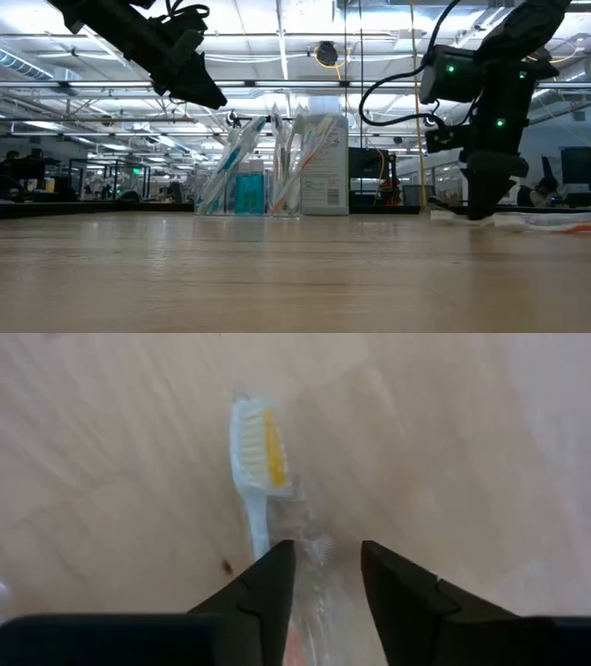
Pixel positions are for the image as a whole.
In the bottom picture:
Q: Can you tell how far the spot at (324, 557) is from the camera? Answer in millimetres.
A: 103mm
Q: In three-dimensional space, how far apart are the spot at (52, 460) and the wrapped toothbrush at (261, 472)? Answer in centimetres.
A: 6.2cm
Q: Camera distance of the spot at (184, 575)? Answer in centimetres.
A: 9.8cm
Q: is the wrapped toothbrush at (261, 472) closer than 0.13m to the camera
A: yes
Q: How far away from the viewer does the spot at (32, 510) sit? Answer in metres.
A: 0.089m
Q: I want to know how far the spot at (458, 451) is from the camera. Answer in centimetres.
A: 10.4cm
